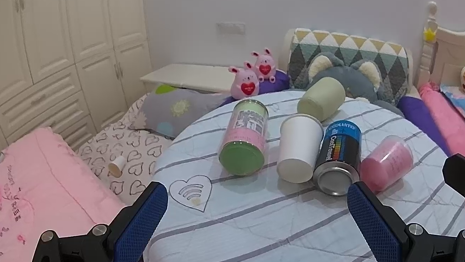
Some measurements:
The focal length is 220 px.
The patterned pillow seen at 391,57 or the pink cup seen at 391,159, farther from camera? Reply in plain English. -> Between the patterned pillow seen at 391,57 and the pink cup seen at 391,159, the one lying at greater depth is the patterned pillow.
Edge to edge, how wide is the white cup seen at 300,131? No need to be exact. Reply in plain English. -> The physical width of the white cup seen at 300,131 comes out to 6cm.
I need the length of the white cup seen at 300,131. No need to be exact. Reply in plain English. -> At full length, the white cup seen at 300,131 measures close to 11cm.
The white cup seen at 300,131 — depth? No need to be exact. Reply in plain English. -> From where the picture was taken, the white cup seen at 300,131 is about 32cm away.
